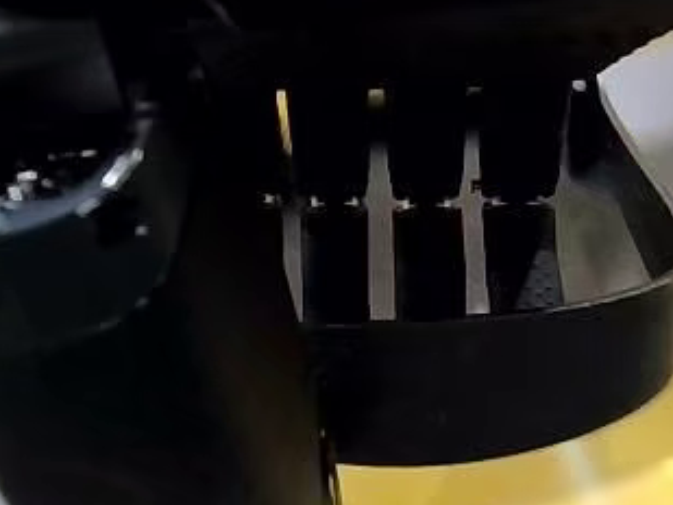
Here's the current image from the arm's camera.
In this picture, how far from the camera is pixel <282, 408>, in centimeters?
7.8 centimeters.
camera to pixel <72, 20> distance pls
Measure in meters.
0.058 meters.
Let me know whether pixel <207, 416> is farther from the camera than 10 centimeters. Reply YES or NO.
NO.
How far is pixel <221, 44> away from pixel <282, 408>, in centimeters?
4.1 centimeters.
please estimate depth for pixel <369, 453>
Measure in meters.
0.097 meters.
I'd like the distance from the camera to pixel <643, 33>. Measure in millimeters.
68 millimeters.
